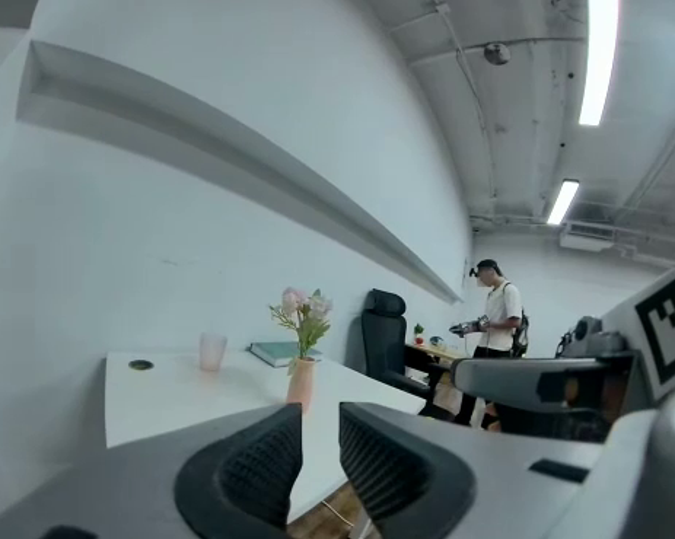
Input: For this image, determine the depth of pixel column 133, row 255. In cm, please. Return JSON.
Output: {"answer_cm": 48}
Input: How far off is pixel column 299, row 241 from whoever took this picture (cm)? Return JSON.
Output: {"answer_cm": 98}
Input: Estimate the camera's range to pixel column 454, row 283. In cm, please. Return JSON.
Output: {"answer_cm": 315}
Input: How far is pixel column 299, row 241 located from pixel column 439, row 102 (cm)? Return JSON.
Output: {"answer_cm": 236}
